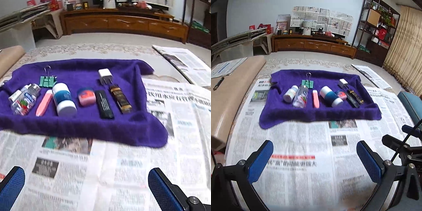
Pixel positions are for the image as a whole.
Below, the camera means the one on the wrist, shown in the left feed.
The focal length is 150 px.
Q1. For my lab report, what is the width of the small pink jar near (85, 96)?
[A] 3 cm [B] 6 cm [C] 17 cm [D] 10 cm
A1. A

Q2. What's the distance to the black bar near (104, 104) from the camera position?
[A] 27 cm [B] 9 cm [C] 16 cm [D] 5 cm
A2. A

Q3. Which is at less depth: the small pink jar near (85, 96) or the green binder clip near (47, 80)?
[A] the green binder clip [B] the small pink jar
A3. B

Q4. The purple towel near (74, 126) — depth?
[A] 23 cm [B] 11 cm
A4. A

